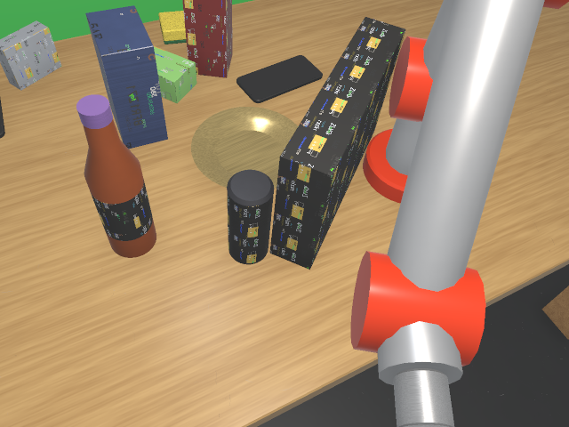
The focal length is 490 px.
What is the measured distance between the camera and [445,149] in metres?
0.45

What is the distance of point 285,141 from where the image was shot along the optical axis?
0.77 metres

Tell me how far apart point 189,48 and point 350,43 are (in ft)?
1.02

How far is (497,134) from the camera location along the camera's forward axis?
0.44m

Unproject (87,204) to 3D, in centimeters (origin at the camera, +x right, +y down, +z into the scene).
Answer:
(-27.3, -1.3, 68.1)

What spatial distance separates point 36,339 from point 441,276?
1.481ft

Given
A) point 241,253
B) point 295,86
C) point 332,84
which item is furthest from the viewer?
point 295,86

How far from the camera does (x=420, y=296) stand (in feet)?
1.51

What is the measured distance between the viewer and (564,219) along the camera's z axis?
73.2 cm

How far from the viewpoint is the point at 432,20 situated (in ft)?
3.35

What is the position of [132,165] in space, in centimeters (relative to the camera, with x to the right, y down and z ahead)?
(-16.4, -5.1, 53.1)

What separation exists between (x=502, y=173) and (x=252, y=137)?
1.314 ft

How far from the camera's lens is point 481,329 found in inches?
17.92

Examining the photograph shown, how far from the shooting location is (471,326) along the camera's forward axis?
45.5 cm

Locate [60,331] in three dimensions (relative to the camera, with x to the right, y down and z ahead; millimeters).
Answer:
(-261, 137, 571)

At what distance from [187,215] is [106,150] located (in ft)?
0.66

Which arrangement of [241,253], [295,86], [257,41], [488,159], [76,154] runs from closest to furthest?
1. [488,159]
2. [241,253]
3. [76,154]
4. [295,86]
5. [257,41]

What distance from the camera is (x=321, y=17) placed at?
998mm

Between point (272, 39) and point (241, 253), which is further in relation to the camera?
point (272, 39)

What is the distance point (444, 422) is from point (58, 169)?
1.969 ft

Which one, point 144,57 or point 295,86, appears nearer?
point 144,57

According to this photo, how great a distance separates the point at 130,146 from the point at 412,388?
52.8 centimetres
